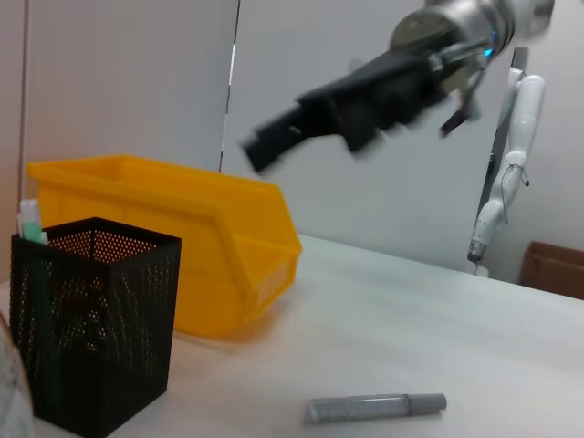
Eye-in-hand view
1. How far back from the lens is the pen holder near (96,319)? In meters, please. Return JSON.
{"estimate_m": 0.309}
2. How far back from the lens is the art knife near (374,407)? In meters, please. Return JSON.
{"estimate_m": 0.388}
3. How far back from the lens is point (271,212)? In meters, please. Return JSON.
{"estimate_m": 0.558}
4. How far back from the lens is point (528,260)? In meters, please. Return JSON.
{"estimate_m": 2.478}
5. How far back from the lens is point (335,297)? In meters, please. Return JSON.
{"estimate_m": 0.616}
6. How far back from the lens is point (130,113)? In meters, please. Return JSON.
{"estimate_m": 0.669}
